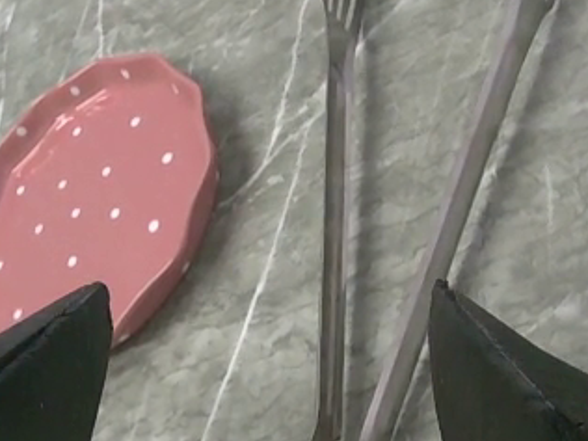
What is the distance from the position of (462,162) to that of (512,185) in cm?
2.5

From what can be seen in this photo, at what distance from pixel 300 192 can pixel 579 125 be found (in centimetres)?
12.8

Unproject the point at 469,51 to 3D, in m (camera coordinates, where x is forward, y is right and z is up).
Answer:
(0.333, 0.080, 0.077)

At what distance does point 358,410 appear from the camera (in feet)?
0.937

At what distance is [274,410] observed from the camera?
0.304 meters

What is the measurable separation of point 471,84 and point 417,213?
0.065m

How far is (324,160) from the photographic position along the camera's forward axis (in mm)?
328

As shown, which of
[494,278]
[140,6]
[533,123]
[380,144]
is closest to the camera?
[494,278]

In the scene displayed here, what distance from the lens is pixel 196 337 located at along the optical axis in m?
0.343

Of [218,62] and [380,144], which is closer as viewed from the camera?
[380,144]

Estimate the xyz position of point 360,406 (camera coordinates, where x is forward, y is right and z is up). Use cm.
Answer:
(28.6, 2.6, -7.2)

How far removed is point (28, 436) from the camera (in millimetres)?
106

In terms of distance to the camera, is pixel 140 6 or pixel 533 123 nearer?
pixel 533 123

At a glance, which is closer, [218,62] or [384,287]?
[384,287]

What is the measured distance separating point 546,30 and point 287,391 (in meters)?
0.191

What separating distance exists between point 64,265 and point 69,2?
244 millimetres

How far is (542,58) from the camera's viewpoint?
1.021ft

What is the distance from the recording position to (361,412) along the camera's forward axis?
0.285 m

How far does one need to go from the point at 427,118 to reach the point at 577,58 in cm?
6.7

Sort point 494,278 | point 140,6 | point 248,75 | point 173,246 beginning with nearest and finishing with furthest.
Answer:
point 494,278 < point 173,246 < point 248,75 < point 140,6

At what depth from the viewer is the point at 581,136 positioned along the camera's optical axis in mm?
287

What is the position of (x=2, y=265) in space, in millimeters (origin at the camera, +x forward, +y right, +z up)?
(432, -173, -26)

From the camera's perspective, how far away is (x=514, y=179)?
0.293 meters
